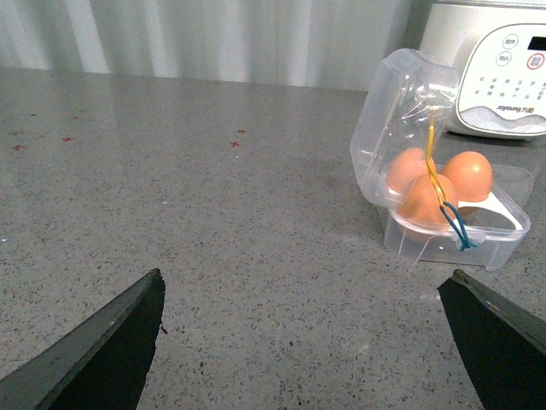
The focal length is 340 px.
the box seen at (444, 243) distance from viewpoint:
24.8 cm
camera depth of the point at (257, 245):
26.7 cm
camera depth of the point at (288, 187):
34.9 cm
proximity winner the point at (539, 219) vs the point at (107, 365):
the point at (107, 365)
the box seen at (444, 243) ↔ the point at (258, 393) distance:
16.8 cm
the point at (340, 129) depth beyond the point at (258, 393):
33.8 cm
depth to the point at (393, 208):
25.9 cm
